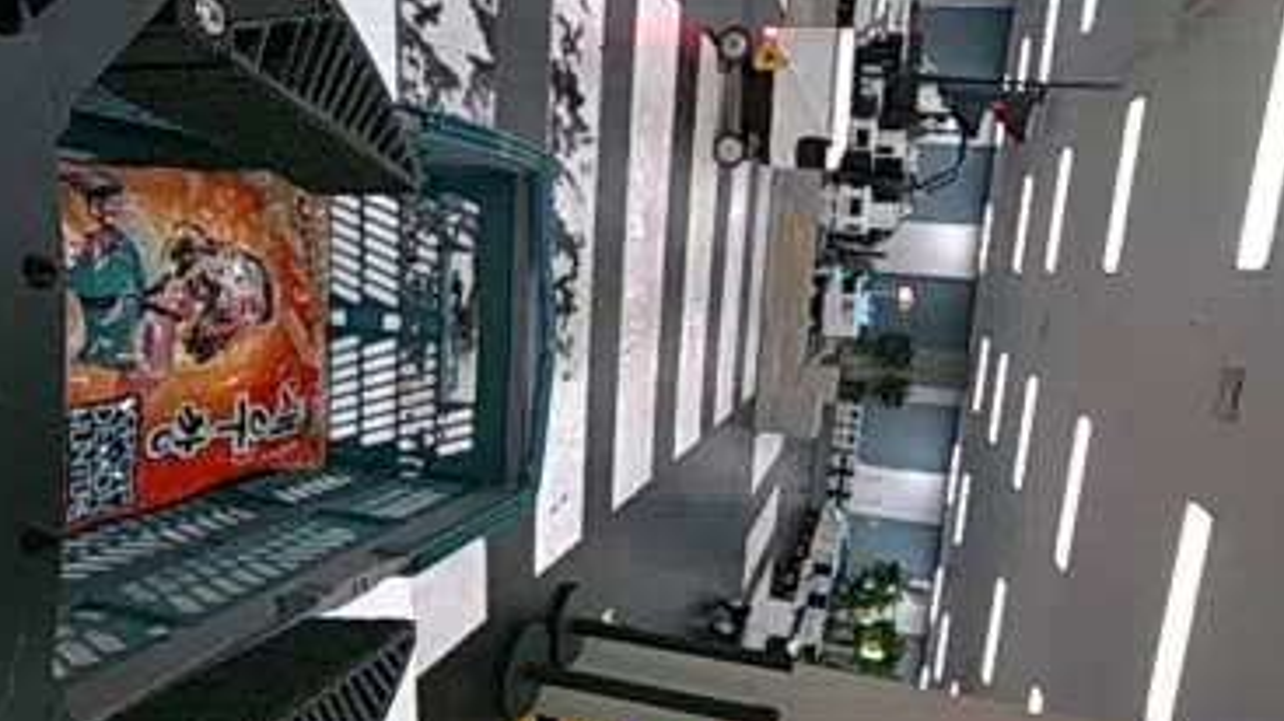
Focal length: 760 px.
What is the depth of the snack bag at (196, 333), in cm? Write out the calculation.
Actual size ≈ 14.8 cm
Edges: (193, 173), (200, 488)
Size in pixels = √((200 − 193)² + (488 − 173)²) = 315 px
Depth = focal length × actual size ÷ size in pixels = 760 × 14.8 ÷ 315 = 35.7 cm
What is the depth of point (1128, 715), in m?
4.258
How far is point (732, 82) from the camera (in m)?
4.488
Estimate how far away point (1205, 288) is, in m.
3.972
